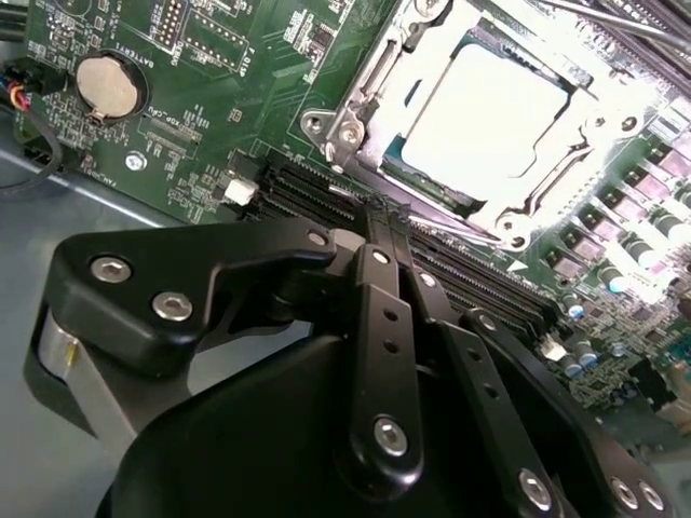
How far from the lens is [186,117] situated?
0.152 m

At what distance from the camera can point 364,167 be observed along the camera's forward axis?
0.156 meters

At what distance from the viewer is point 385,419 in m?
0.065

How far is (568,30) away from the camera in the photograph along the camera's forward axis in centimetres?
13.1

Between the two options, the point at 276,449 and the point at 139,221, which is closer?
the point at 276,449

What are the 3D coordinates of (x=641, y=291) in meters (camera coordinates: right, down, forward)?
(0.131, 0.015, 0.186)

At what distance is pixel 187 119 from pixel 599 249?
16.5 centimetres

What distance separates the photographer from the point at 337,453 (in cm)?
6.3

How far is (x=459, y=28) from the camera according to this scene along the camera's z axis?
0.127 meters

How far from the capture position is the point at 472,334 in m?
0.102

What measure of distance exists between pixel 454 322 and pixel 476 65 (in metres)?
0.080

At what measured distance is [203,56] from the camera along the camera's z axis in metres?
0.141

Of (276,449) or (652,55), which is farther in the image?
(652,55)

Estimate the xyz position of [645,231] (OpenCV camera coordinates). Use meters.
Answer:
(0.120, -0.010, 0.169)

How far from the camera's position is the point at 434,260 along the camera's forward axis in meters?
0.178

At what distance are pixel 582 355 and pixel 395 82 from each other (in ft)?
0.496

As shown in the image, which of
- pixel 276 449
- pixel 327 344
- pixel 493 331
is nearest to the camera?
pixel 276 449

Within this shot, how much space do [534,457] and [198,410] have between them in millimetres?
55

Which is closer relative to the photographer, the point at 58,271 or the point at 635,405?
the point at 58,271

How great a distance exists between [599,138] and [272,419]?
143 mm

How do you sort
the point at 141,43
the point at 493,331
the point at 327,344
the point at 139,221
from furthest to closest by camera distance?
the point at 139,221, the point at 141,43, the point at 493,331, the point at 327,344

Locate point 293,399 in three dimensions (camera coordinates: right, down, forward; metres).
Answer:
(-0.008, 0.023, 0.070)
